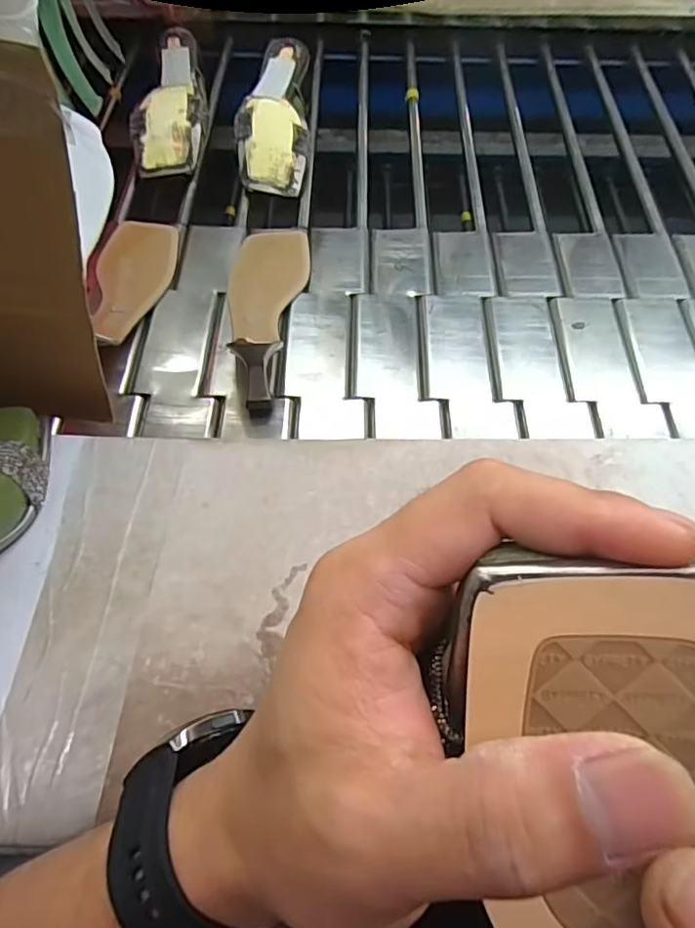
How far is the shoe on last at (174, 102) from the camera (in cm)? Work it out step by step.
Edge pixels: (169, 29), (169, 175)
Real span ≈ 17.0 cm
Span in the image = 175 - 29 = 146 px
Focal length ≈ 580 px
Distance = focal length * real span / span in the image = 580 * 17.0 / 146 = 67.5 cm
